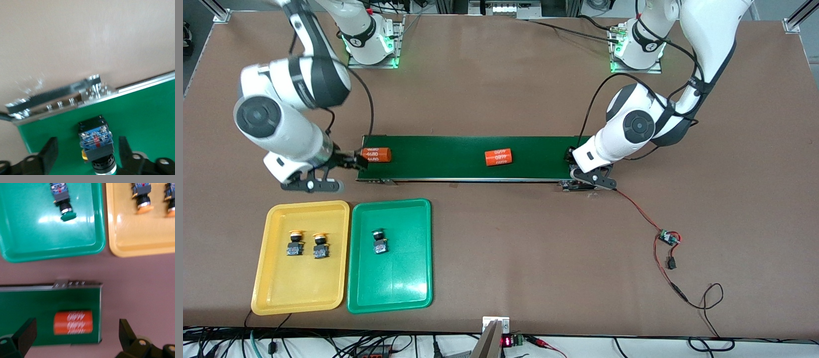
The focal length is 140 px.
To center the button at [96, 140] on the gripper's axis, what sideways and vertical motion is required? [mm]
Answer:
10 millimeters right and 3 millimeters up
